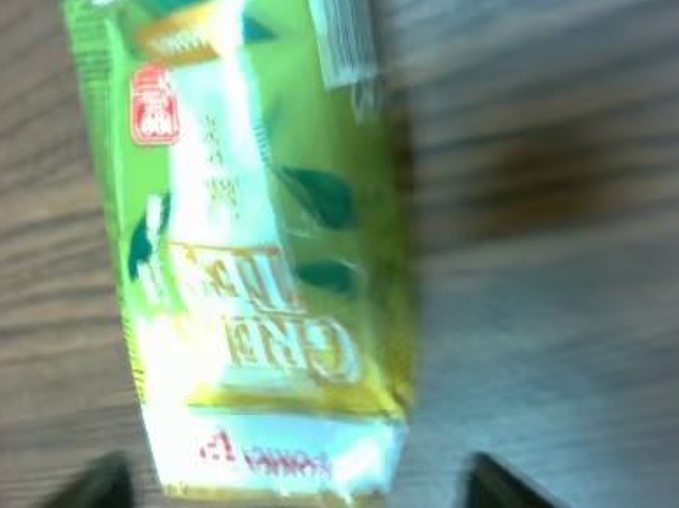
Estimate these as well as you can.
> Could you work out how far sideways the hand must move to line up with the packet seen at (248, 224)?
Just about 0.9 centimetres left.
> If we only count the gripper's forward direction, how far is the packet seen at (248, 224) from the fingertips?
About 2.7 centimetres, forward only.
